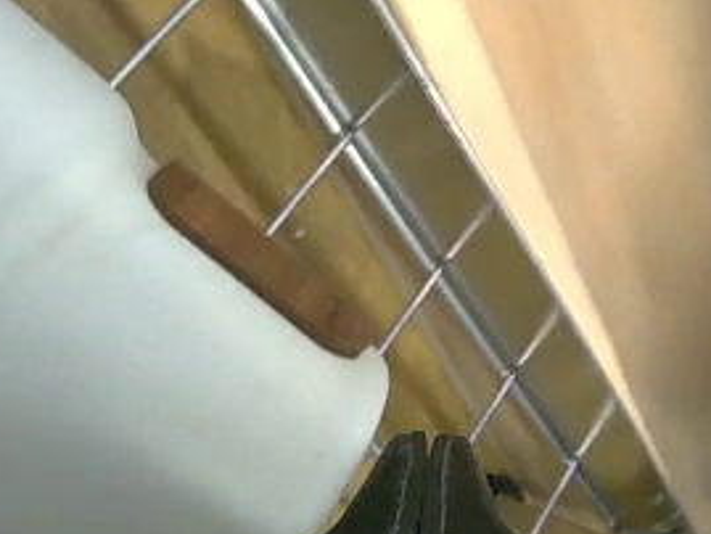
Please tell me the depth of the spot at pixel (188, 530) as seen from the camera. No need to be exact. 4in.
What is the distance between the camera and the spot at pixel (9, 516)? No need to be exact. 4in.
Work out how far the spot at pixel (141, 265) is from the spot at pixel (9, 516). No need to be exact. 1in.
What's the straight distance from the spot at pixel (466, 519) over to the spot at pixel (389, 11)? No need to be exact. 5in.
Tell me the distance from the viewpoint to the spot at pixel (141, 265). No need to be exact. 4in.
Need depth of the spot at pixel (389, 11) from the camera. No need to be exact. 8in.
